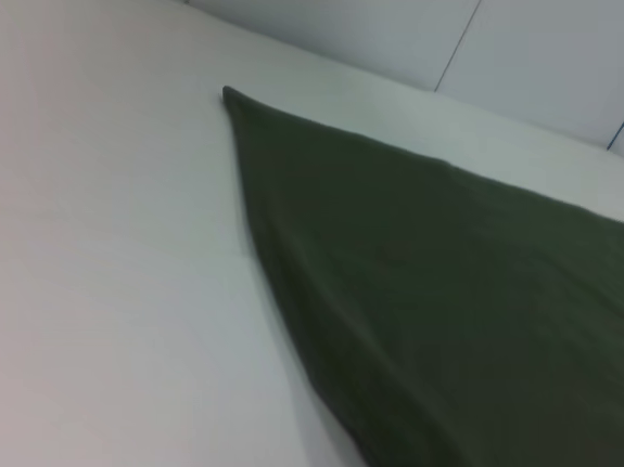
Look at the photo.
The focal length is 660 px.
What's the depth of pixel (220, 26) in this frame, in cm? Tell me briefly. 85.2 cm from the camera.
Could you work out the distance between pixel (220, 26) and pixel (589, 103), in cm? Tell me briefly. Close to 64.6 cm.
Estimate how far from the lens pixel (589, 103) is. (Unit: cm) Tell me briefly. 112.1 cm from the camera.
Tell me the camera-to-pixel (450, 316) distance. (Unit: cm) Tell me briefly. Roughly 41.3 cm from the viewpoint.
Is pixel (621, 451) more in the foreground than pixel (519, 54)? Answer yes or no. yes
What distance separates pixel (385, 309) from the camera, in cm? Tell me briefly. Somewhere near 39.0 cm.
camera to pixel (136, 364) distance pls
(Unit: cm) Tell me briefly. Maybe 27.4 cm.
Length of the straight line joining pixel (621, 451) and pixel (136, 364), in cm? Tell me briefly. Looks like 25.7 cm.
